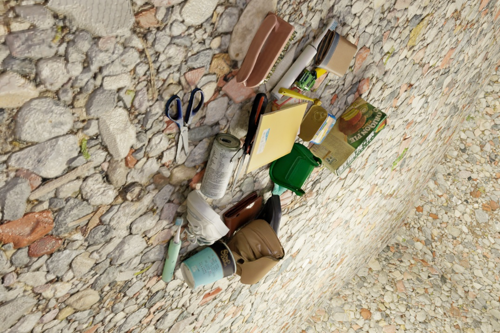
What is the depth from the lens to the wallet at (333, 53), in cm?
102.5
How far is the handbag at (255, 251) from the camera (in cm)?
122.6
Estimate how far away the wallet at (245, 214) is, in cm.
120.2
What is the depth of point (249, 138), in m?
0.927
